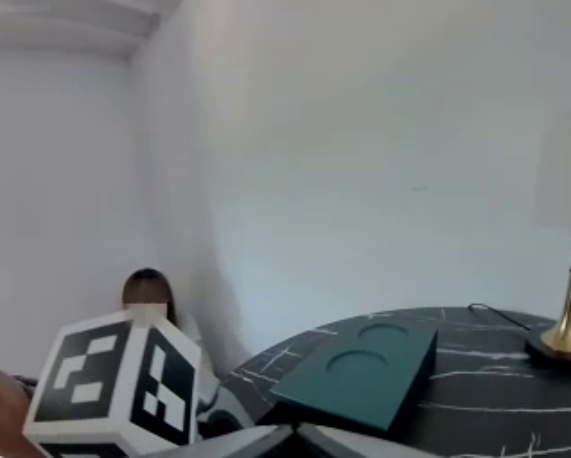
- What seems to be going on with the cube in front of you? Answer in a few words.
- A marker cube is being held up
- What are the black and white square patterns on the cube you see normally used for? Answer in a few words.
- Tracking position and orientation by camera
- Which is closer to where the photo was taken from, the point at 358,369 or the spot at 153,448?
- the spot at 153,448
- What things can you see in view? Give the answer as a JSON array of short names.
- ["cube with black and white markers", "person", "round dark table with white veins", "teal box with two circular recesses", "gold object on a dark base", "thin black cord", "white walls", "gripper jaws"]
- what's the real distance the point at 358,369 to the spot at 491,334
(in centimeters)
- 34.2 cm
